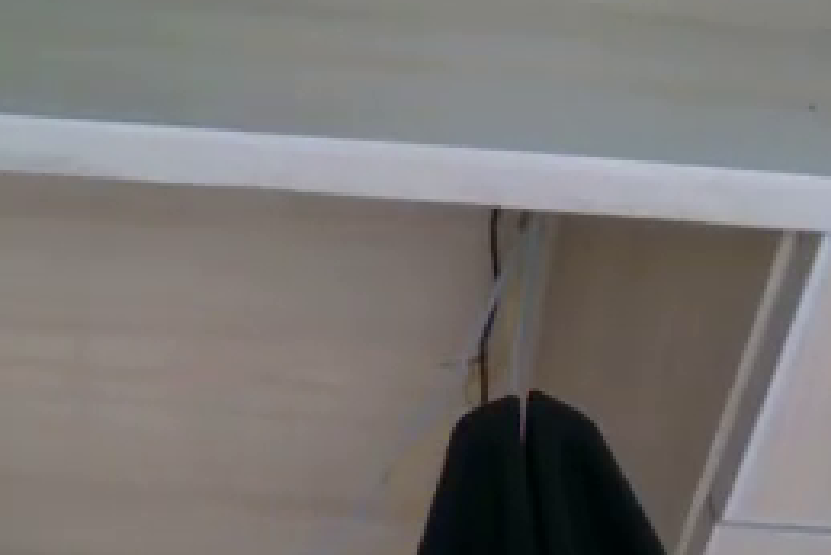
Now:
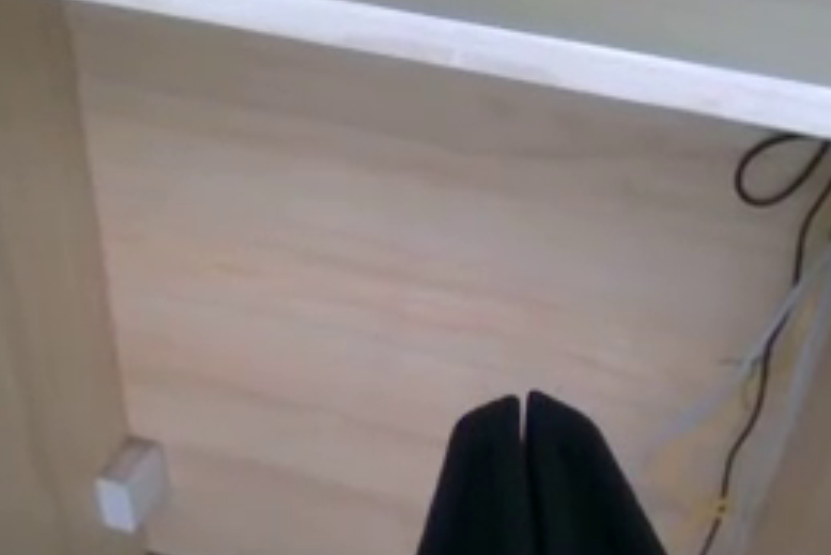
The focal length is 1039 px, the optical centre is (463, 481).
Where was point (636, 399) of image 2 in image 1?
[361, 417]
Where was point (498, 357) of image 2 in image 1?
[209, 396]
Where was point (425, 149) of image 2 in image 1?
[76, 187]
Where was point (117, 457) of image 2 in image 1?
out of view
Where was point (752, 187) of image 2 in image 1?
hidden
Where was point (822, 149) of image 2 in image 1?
hidden
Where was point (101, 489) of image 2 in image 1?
out of view
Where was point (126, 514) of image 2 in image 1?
out of view
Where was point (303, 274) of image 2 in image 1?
out of view
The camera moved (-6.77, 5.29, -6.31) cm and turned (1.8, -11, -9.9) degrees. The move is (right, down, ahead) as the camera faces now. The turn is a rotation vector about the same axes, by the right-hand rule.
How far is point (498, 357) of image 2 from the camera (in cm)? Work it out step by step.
Same point in image 1: (209, 396)
Lens distortion: small
Without the rotation = (209, 396) rotated by (-1.8, 11, 9.9) degrees = (428, 406)
Shift in x = 428 − 498 = -70 px
Pixels from centre = 428 − 463 = -35 px
Depth = (focal length × move right − pixels from centre × move ahead) / shift = (1039 × (-6.77) − (-35) × (-6.31)) / (-70) = (-7034.03 − 220.85) / (-70) = -7254.88 / (-70) = 103.6 cm
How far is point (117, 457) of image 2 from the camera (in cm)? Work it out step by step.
Same point in image 1: out of view, so can't triangulate
Estimated depth ≈ 116.5 cm
